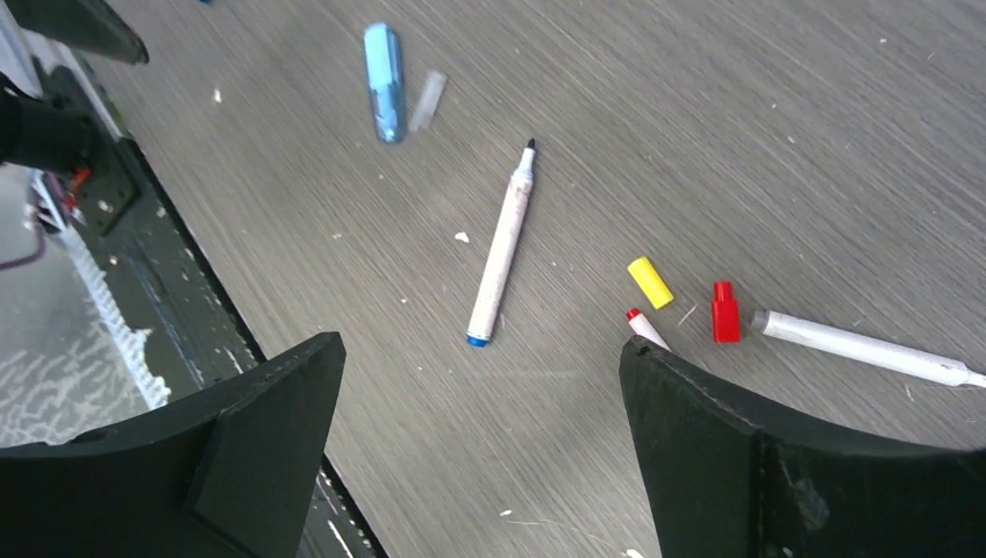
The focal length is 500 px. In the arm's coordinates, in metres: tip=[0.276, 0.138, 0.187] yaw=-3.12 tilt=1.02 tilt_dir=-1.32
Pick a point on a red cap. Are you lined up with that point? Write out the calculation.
Red cap: pixel (727, 331)
Going straight down, the gripper lands at: (577, 342)
Gap right in the image ~ 0.083 m
Gap up in the image ~ 0.005 m
Image right, in the arm's axes = (cos(yaw), sin(yaw)) = (cos(-3.12), sin(-3.12)) = (-1.000, -0.022)
Image up, in the arm's axes = (-sin(yaw), cos(yaw)) = (0.022, -1.000)
Move = gap right * image right + gap up * image up = 0.083 * (-1.000, -0.022) + 0.005 * (0.022, -1.000) = (-0.083, -0.007) m
Goal = tip + move = (0.276, 0.138) + (-0.083, -0.007) = (0.193, 0.131) m
Distance to move = sqrt((-0.083)**2 + (-0.007)**2) = 0.083 m
Lined up (within 0.02 m)? 0.083 >= 0.02, so no
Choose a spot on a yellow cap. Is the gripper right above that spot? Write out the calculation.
Yellow cap: pixel (642, 270)
Going straight down, the gripper lands at: (577, 342)
Gap right in the image ~ 0.040 m
Gap up in the image ~ 0.042 m
Image right, in the arm's axes = (cos(yaw), sin(yaw)) = (cos(-3.12), sin(-3.12)) = (-1.000, -0.022)
Image up, in the arm's axes = (-sin(yaw), cos(yaw)) = (0.022, -1.000)
Move = gap right * image right + gap up * image up = 0.040 * (-1.000, -0.022) + 0.042 * (0.022, -1.000) = (-0.039, -0.043) m
Goal = tip + move = (0.276, 0.138) + (-0.039, -0.043) = (0.237, 0.095) m
Distance to move = sqrt((-0.039)**2 + (-0.043)**2) = 0.058 m
Lined up (within 0.02 m)? 0.058 >= 0.02, so no
